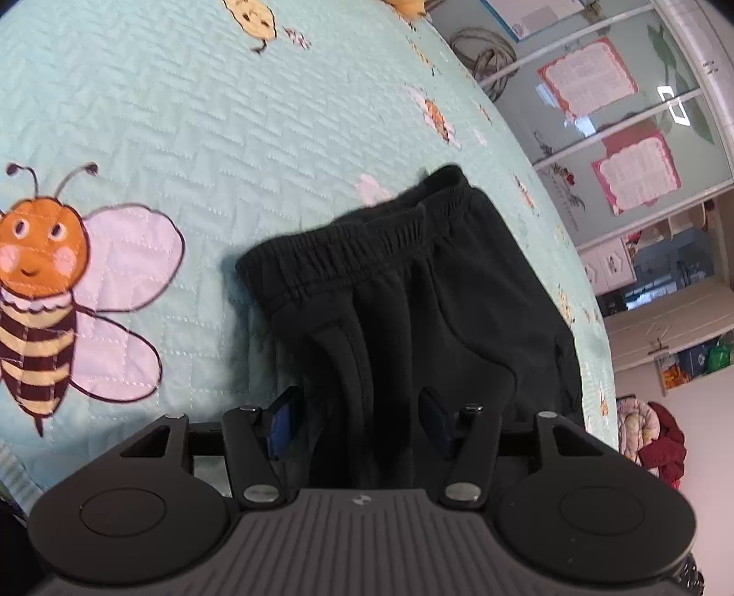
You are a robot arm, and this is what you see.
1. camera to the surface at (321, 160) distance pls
approximately 9.4 in
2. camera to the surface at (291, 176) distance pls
approximately 8.2 in
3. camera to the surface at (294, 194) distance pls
approximately 8.1 in
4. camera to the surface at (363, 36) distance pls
approximately 16.2 in
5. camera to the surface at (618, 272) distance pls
approximately 78.7 in
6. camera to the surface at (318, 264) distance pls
approximately 6.4 in
